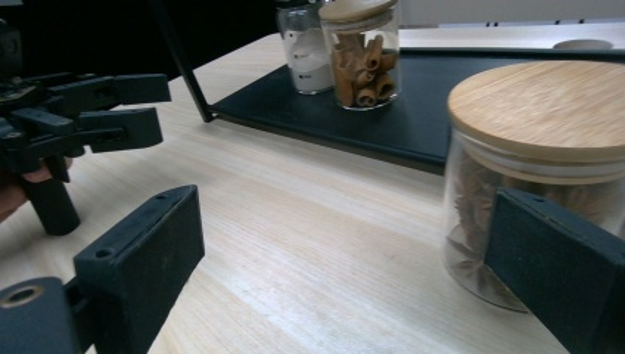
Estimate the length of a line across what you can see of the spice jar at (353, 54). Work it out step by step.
True size ≈ 6.3 cm
Endpoints: (328, 55), (398, 54)
Size in the image = √((398 − 328)² + (55 − 54)²) = 70 px
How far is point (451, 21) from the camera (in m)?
1.66
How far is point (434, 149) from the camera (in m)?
0.24
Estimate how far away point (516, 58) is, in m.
0.34
